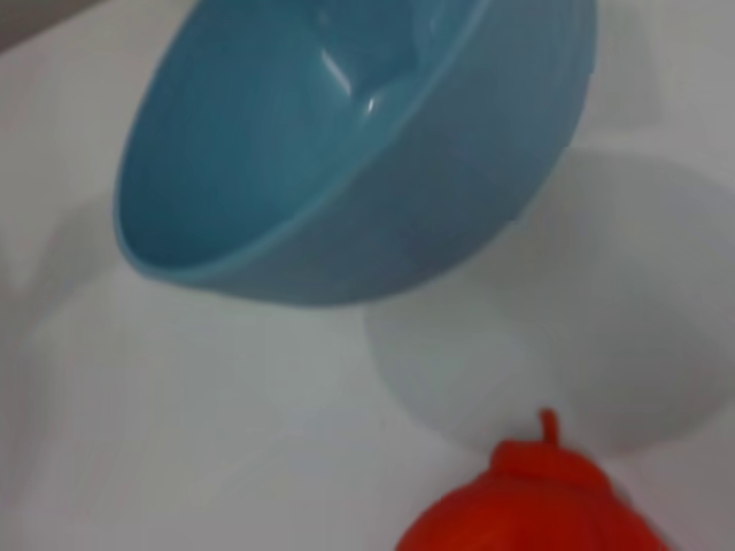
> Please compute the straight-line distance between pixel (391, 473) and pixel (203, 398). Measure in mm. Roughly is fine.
89
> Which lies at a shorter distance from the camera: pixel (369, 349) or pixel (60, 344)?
pixel (369, 349)
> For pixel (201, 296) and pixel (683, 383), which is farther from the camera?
pixel (201, 296)
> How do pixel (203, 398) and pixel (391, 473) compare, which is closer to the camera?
pixel (391, 473)
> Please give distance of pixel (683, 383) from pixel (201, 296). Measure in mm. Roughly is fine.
203
